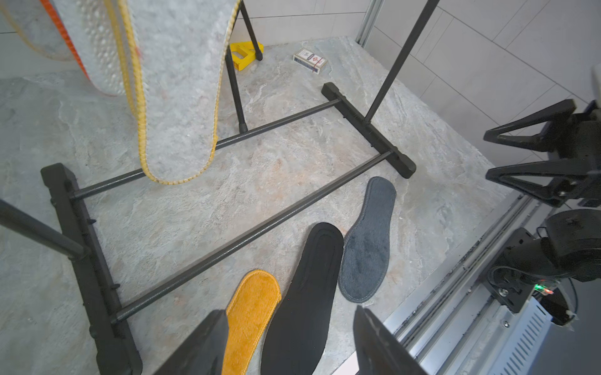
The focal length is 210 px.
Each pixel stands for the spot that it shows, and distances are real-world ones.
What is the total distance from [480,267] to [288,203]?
38.8 cm

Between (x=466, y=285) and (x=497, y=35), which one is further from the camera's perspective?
(x=497, y=35)

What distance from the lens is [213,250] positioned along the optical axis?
1.038ft

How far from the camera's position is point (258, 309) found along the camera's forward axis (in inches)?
11.29

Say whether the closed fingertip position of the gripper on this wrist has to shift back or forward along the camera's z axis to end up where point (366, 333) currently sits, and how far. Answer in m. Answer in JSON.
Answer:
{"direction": "back", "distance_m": 0.017}

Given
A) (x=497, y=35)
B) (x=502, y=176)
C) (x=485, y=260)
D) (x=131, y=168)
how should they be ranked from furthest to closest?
(x=497, y=35), (x=485, y=260), (x=131, y=168), (x=502, y=176)

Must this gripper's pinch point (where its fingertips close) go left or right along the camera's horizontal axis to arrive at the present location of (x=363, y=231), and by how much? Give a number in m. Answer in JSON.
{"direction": "right", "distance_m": 0.128}

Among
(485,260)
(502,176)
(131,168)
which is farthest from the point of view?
(485,260)

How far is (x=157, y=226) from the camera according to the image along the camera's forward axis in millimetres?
316

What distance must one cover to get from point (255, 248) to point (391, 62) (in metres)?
0.828

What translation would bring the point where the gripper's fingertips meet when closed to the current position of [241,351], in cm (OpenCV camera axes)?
(-6.3, 13.1, 16.6)

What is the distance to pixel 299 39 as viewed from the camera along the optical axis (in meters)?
0.699

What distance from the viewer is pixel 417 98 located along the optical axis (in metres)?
0.670

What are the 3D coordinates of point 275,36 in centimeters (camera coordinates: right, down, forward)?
(-5.0, -46.2, 64.5)

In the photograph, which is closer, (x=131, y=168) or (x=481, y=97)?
(x=131, y=168)

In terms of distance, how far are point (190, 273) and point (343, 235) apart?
0.247 meters

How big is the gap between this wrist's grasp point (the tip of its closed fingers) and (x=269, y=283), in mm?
222

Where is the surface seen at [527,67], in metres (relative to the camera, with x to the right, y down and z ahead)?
(0.589, -0.304, 0.525)

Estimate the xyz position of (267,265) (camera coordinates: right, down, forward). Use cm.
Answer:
(-3.8, 10.0, 32.2)

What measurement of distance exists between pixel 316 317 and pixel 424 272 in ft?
0.722

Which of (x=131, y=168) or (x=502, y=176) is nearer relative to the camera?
(x=502, y=176)

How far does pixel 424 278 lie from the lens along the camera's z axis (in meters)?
0.370

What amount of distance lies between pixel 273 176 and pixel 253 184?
0.136 feet

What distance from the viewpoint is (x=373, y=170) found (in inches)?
18.40

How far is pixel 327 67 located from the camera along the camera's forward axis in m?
0.654

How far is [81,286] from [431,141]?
0.752 m

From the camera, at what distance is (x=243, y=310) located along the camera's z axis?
0.928ft
